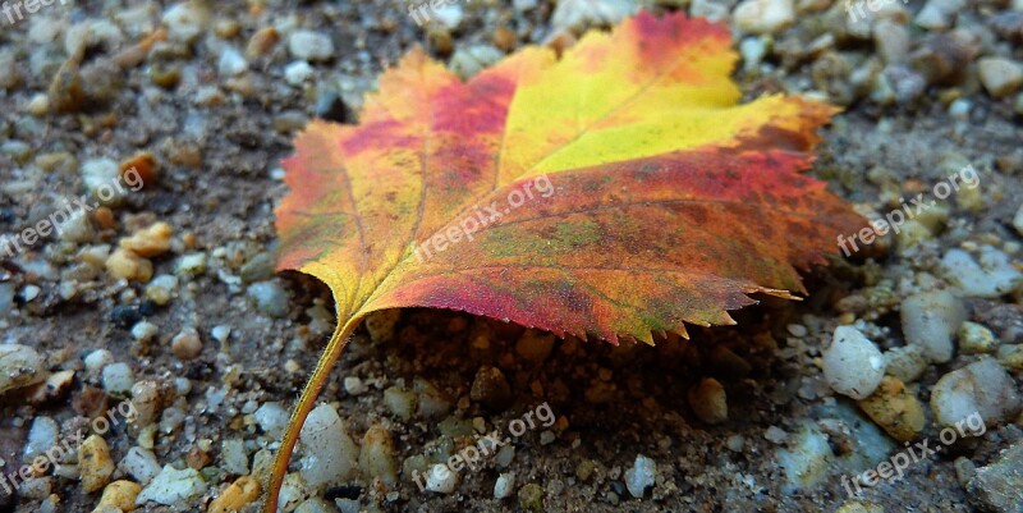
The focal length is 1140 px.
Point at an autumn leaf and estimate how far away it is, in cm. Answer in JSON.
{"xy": [564, 192], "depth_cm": 10.3}
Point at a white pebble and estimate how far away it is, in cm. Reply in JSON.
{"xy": [327, 449], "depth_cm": 10.1}
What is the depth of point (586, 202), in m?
0.10
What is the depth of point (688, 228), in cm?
10.0
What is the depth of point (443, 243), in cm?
10.1
